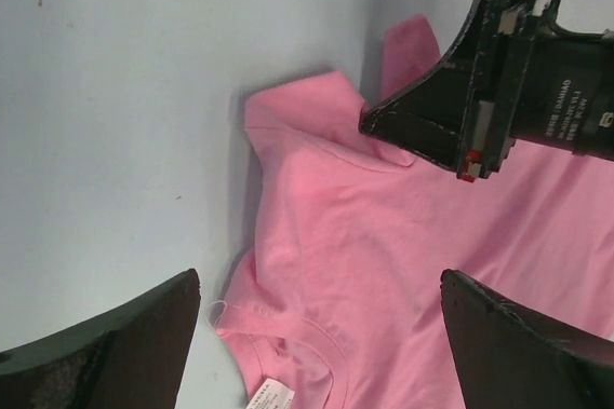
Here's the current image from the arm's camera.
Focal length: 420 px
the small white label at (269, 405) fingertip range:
8 inches
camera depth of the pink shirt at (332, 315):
13 inches
